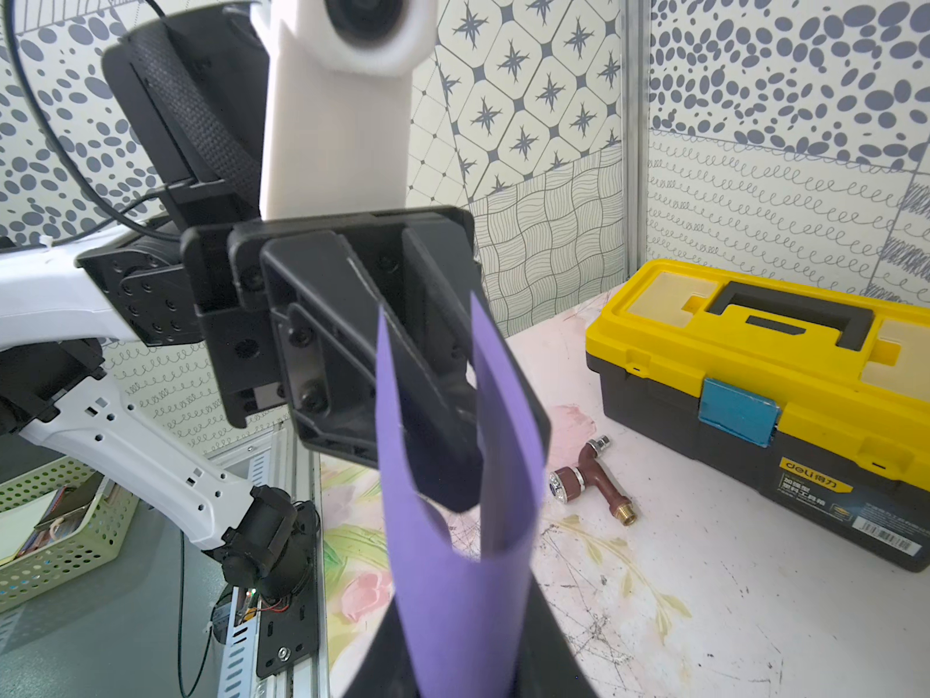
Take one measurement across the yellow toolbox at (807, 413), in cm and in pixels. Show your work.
True size ≈ 22.3 cm
Edge pixels: (790, 508), (830, 291)
Size in the image = √((830 − 790)² + (508 − 291)²) = 221 px
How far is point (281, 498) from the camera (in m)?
0.483
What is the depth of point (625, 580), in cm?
43.1
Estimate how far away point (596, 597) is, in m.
0.425
